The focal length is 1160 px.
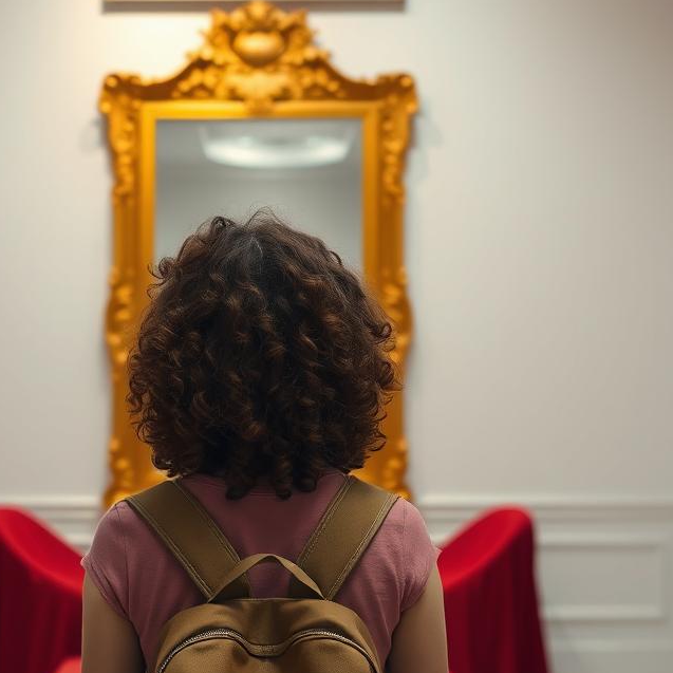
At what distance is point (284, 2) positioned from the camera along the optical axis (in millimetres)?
4794

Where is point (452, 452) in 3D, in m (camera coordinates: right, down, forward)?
(0.48, 0.48, 4.84)

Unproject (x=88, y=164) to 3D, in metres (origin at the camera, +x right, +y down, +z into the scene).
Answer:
(-1.03, -0.71, 4.75)

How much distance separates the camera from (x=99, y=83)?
4758mm

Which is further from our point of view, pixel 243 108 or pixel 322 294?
pixel 243 108

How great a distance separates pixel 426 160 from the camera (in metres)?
4.85

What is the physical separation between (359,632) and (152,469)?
3621mm

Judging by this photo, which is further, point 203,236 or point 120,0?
point 120,0

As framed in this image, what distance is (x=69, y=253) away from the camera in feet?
15.6

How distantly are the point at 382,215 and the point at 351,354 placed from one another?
3.50 meters

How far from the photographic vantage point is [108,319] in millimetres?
4703

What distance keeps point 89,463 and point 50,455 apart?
0.16m

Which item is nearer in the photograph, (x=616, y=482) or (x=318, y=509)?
(x=318, y=509)

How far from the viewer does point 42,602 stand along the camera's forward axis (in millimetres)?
4065

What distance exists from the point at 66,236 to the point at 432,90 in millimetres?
1633

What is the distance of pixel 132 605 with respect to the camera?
1.29 meters

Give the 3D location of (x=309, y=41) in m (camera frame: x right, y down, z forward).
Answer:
(-0.11, -1.20, 4.75)

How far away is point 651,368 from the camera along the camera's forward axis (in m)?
4.90

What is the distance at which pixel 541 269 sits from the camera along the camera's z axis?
488cm

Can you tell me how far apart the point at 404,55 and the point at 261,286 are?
3.72 m

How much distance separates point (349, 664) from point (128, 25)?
4020 mm
